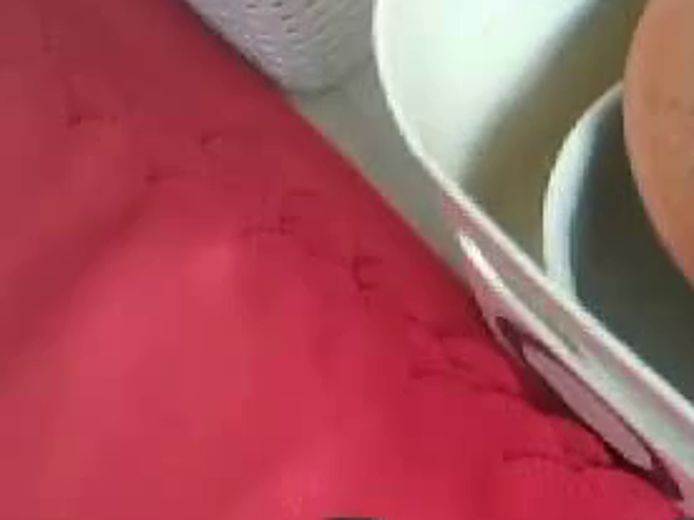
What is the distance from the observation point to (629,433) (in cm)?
28.4

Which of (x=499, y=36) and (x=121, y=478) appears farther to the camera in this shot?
(x=121, y=478)

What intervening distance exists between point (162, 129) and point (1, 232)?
5.7 cm

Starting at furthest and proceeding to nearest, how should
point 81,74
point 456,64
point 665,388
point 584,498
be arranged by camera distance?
point 81,74
point 584,498
point 456,64
point 665,388

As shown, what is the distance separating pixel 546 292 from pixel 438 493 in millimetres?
138

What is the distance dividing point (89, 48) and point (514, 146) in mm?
161

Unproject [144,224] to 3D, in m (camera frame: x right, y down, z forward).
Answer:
(-0.061, -0.011, 0.389)

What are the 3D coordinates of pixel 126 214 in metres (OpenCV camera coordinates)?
(-0.066, -0.014, 0.392)

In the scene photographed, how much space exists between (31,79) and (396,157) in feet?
0.39

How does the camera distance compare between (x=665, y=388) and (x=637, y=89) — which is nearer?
(x=665, y=388)

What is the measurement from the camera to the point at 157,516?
353mm

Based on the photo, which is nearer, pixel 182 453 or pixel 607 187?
pixel 607 187

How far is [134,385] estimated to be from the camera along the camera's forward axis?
1.211 feet

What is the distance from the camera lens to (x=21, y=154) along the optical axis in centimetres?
40.7

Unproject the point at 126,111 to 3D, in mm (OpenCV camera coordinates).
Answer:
(-68, -47, 405)

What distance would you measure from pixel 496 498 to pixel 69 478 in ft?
0.39

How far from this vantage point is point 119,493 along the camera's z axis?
35.7cm

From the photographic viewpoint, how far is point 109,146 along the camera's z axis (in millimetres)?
402

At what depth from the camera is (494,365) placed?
0.34 m

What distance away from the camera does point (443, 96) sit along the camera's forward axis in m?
0.27

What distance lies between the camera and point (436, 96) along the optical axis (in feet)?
0.89

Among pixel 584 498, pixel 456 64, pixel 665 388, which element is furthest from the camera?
pixel 584 498

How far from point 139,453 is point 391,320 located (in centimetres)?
7.9
